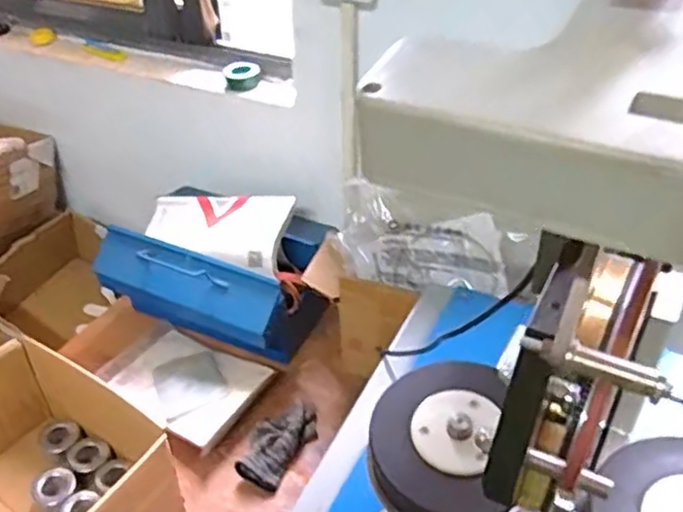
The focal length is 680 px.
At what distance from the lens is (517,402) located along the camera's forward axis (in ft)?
1.294

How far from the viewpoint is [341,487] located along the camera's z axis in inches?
28.17

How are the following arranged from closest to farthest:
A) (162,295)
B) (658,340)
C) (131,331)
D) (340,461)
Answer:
(658,340), (340,461), (162,295), (131,331)

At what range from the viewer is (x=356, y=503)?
0.703 meters

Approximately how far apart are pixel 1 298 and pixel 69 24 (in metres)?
0.597

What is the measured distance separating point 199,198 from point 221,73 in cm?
22.2

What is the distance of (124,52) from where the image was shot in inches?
50.97

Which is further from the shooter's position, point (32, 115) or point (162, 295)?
point (32, 115)

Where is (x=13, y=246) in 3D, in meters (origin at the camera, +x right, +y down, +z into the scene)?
(-0.694, -0.021, 1.377)

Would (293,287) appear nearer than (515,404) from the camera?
No

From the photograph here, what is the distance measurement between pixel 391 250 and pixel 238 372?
31.5 cm

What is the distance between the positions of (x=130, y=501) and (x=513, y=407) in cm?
56.4

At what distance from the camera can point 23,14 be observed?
141.1cm

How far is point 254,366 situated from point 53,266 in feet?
2.284

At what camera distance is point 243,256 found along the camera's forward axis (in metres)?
1.070

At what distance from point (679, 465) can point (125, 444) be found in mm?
748

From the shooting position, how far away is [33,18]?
4.571 ft

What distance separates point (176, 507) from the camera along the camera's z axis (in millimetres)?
901

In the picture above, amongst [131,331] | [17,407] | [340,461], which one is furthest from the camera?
[131,331]

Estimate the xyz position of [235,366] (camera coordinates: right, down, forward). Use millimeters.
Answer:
(-174, 182, 1089)

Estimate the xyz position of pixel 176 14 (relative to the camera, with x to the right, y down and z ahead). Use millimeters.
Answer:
(-322, -467, 1311)

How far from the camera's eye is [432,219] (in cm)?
100.4

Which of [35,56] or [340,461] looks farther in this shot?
[35,56]
